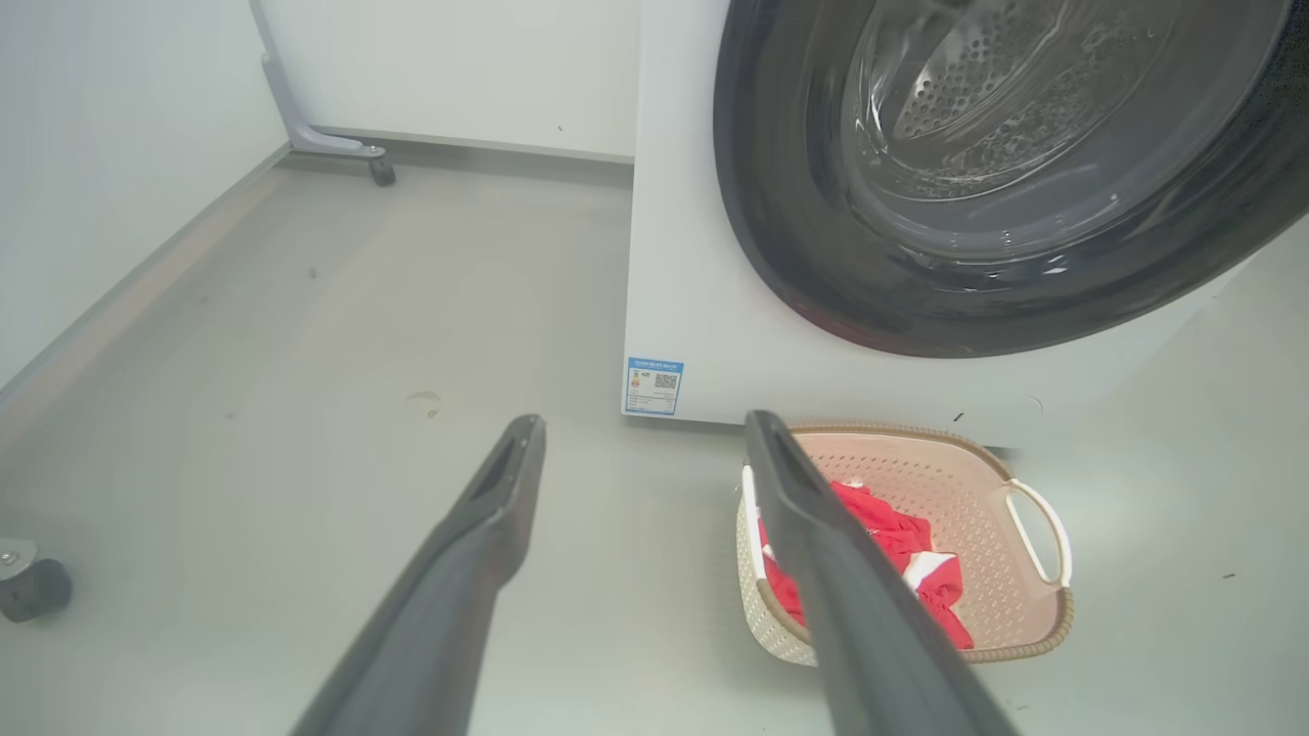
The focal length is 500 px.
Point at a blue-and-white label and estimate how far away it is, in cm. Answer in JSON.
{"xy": [651, 374], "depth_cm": 62.0}
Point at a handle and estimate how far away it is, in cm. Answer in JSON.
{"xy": [1016, 484], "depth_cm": 51.0}
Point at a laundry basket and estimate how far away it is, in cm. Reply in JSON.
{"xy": [934, 473], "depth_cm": 58.3}
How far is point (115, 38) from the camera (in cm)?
65.3
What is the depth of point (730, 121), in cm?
36.2
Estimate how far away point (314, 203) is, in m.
1.031
